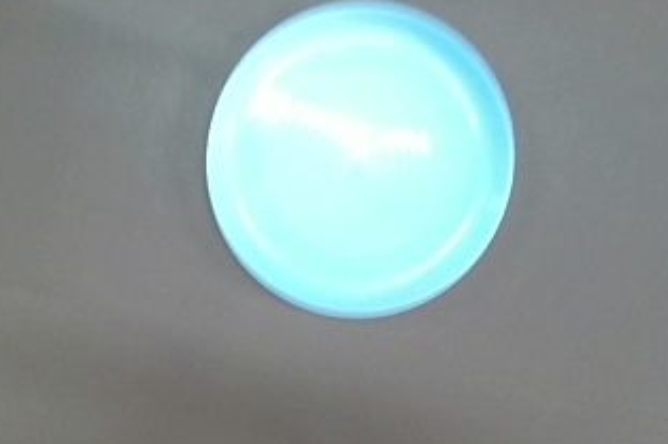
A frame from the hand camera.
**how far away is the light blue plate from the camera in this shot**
around 50.9 cm

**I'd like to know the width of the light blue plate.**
around 18.5 cm

